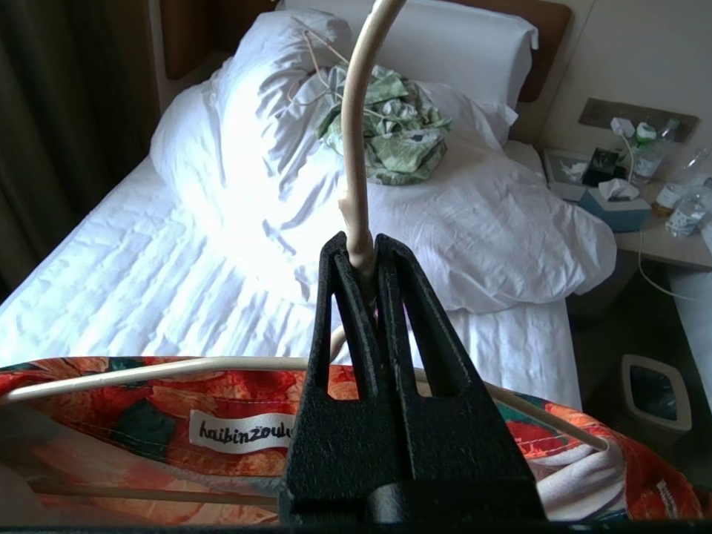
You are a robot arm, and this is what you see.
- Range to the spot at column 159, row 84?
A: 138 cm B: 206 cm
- A
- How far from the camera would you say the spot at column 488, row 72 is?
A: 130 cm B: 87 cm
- A
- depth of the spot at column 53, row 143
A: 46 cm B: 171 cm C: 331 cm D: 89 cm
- B
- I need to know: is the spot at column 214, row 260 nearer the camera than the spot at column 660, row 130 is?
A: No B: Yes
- B
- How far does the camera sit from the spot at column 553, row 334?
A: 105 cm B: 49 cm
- A
